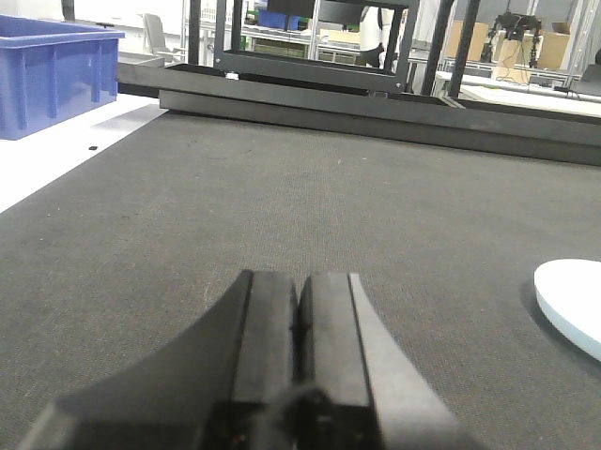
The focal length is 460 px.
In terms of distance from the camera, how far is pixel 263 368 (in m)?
0.08

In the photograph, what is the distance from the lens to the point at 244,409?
0.232 feet

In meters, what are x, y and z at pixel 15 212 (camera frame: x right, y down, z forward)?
(-0.281, 0.008, 0.479)

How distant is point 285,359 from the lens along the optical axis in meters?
0.08

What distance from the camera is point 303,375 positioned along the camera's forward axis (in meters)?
0.08

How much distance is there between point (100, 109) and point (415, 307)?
2.737ft

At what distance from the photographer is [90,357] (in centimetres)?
29.1

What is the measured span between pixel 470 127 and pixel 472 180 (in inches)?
10.99

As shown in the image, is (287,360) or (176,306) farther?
(176,306)

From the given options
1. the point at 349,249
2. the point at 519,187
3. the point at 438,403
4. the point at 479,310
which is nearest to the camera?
the point at 438,403

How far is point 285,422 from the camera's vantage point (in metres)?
0.07

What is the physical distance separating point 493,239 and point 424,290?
0.597 feet

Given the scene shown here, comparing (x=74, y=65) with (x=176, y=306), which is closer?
(x=176, y=306)

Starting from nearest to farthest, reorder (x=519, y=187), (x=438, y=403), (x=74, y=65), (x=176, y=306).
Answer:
(x=438, y=403)
(x=176, y=306)
(x=519, y=187)
(x=74, y=65)

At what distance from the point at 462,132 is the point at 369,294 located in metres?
0.73

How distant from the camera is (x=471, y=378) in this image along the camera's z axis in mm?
316

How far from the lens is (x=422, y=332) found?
0.36 meters

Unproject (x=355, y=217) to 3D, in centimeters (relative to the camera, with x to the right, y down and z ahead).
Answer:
(8.1, 1.7, 56.3)

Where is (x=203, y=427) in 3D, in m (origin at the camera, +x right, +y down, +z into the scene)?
(-0.011, 0.028, 0.059)

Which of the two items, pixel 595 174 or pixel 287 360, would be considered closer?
pixel 287 360

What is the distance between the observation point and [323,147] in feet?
2.80

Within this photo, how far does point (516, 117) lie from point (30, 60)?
962 mm

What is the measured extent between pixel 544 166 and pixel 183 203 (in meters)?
0.75
